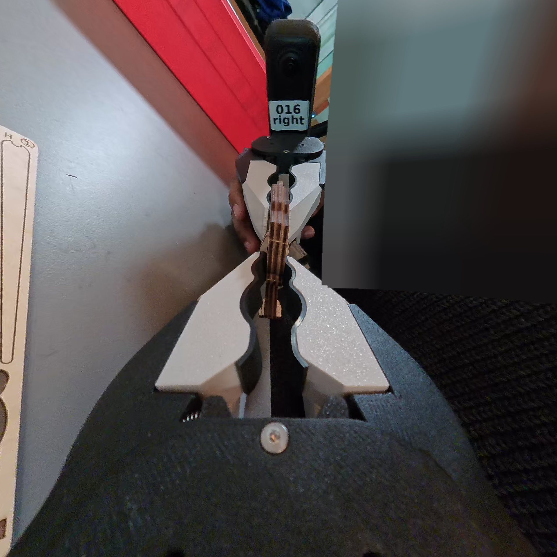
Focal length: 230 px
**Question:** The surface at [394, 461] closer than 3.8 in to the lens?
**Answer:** Yes.

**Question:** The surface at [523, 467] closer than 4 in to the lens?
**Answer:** No.

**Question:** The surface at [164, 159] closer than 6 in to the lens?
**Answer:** No.

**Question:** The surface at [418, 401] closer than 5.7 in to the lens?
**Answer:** Yes.

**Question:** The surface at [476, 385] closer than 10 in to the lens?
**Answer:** Yes.

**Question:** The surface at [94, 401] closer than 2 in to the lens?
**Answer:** No.

